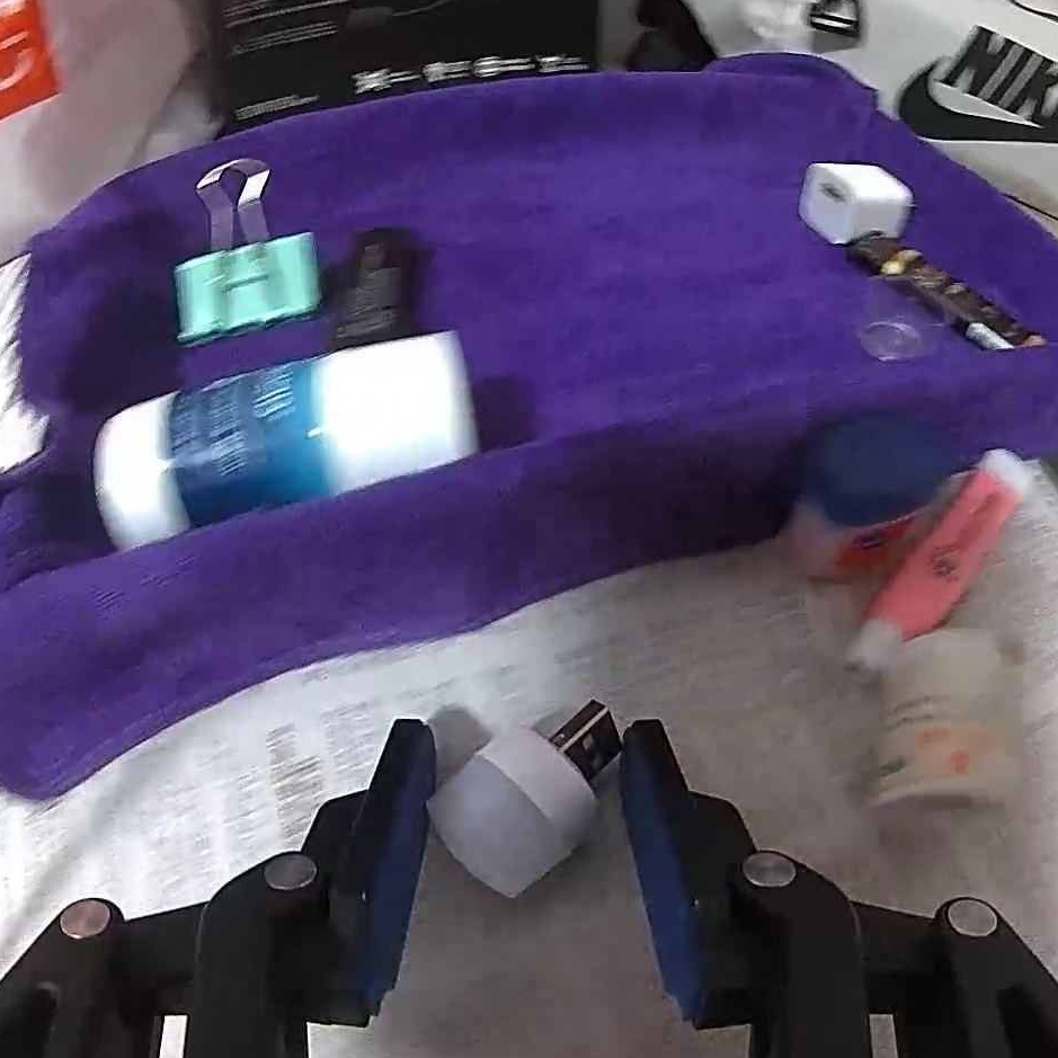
hey which is further back, the pale plastic jar at 932,729 or the fuzzy purple towel at 538,278 -> the fuzzy purple towel
Looking at this photo, is the white rounded USB plug at 526,797 or the small dark bottle at 369,290 farther from where the picture was taken? -> the small dark bottle
Please work out how wide the white rounded USB plug at 526,797 is. [inches] -> around 0.9in
Find the distance between the dark patterned pen at 943,295 and the camera. [inches] -> around 7.5in
Which is the more distant of the blue-capped bottle at 876,481 and the teal binder clip at 245,290? -> the teal binder clip
